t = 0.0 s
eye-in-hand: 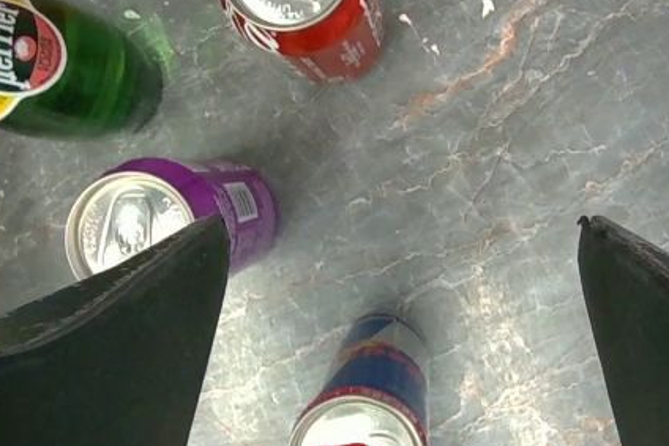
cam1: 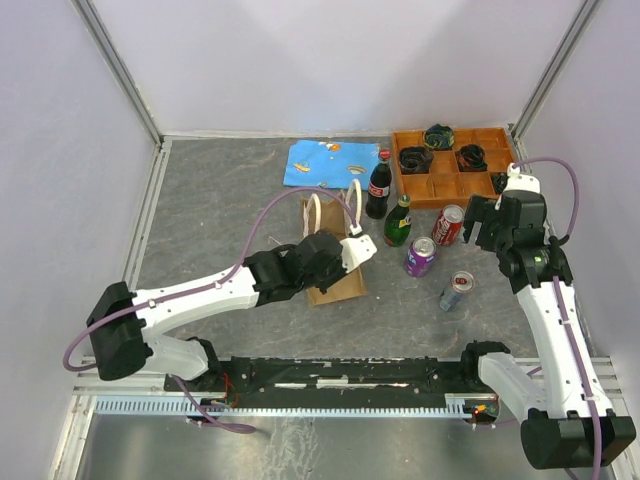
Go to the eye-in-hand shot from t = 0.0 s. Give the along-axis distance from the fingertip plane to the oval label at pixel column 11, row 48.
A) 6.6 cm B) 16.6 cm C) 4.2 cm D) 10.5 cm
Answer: D) 10.5 cm
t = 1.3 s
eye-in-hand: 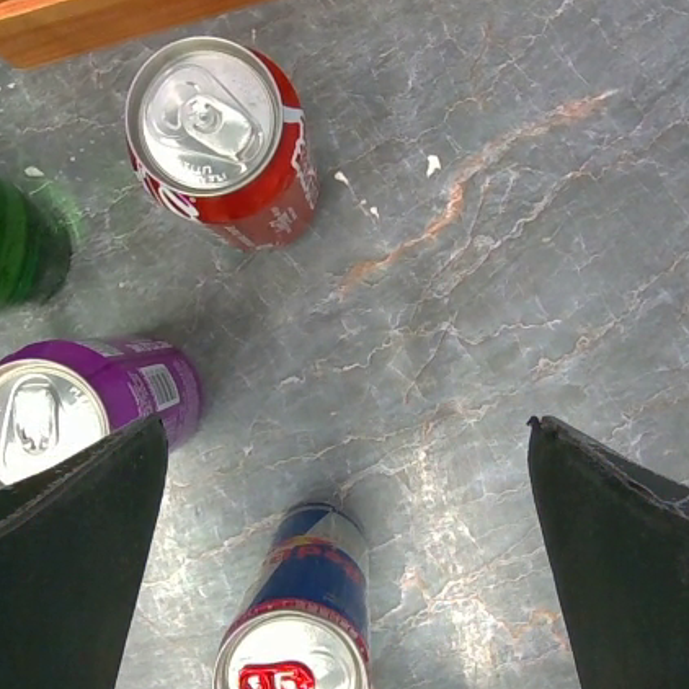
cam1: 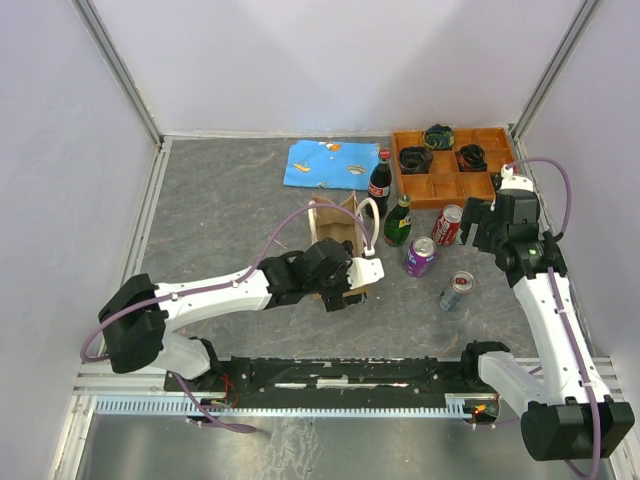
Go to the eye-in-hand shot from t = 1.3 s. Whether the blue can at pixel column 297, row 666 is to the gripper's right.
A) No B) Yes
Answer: A) No
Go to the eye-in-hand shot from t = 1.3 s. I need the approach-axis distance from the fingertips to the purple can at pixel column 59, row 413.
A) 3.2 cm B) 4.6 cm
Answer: B) 4.6 cm
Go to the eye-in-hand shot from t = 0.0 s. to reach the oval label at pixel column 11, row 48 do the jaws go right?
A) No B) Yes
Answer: A) No
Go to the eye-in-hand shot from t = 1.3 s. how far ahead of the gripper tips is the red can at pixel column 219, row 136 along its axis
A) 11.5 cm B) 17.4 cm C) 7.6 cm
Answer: A) 11.5 cm
